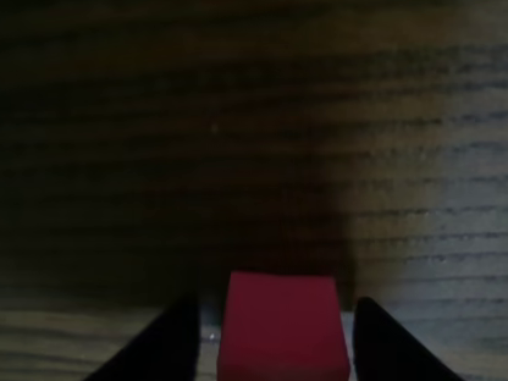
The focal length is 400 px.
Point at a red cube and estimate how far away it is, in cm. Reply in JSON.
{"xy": [283, 349], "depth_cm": 7.6}
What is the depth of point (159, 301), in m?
0.10
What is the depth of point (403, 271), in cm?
9.8
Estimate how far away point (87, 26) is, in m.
0.07
